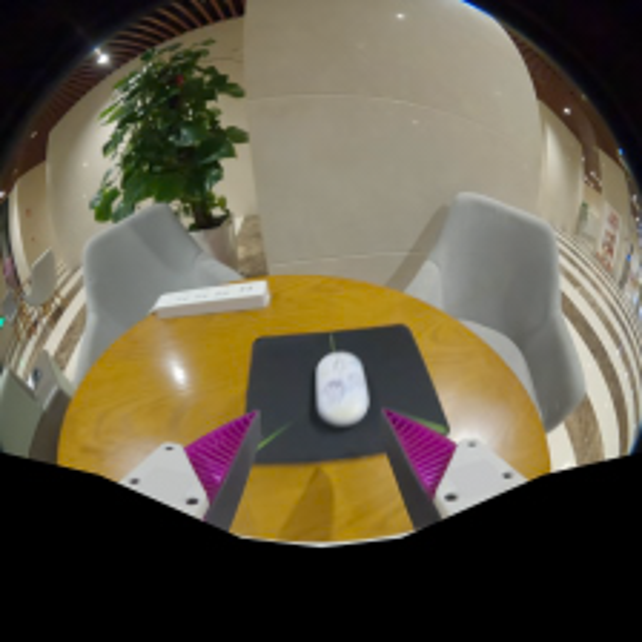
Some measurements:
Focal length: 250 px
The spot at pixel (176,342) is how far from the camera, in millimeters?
386 millimeters
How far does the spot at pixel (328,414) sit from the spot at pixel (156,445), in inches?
9.3 inches
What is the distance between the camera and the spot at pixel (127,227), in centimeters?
74.9 centimeters
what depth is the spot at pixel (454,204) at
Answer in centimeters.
73.7 centimeters
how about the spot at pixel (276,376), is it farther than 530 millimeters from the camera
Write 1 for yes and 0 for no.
0
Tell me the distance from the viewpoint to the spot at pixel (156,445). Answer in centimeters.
24.6 centimeters
